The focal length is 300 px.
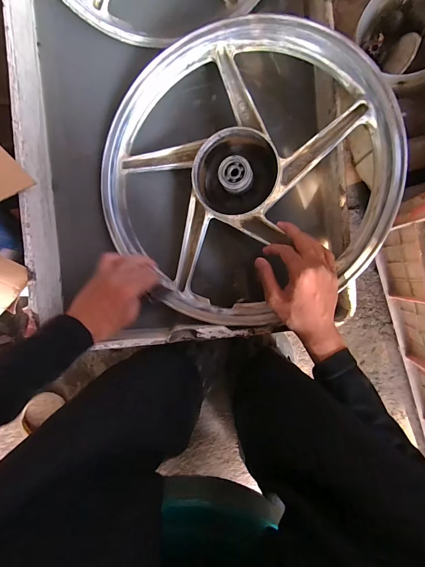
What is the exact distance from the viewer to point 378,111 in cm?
40.0

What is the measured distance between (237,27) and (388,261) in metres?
0.443

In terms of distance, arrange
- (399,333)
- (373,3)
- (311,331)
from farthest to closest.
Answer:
1. (399,333)
2. (373,3)
3. (311,331)

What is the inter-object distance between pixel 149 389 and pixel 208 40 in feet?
1.768

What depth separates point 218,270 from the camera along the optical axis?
0.572 m

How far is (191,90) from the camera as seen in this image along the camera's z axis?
1.621 ft

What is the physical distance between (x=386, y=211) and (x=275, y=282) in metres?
0.176

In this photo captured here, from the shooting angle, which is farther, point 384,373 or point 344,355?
point 384,373

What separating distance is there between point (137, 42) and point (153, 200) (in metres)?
0.264

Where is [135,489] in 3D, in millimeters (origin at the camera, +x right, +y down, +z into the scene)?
(-100, 267, 386)

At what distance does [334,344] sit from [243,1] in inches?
22.32

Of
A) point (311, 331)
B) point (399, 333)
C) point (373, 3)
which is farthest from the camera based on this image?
point (399, 333)

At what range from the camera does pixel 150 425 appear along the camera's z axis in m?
0.446

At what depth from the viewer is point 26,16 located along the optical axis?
1.533 feet

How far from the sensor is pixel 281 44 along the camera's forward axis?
0.435 meters

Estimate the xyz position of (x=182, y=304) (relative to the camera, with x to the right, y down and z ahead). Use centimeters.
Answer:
(-4.8, 3.3, 46.8)

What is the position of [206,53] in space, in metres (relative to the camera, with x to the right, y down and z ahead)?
(-0.010, -0.354, 0.458)

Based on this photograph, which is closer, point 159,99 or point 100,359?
point 159,99

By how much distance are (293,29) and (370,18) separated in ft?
0.421

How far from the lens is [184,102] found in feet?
1.643

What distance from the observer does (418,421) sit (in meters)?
0.565

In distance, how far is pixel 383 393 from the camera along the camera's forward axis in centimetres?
57.5

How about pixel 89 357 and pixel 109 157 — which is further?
pixel 89 357
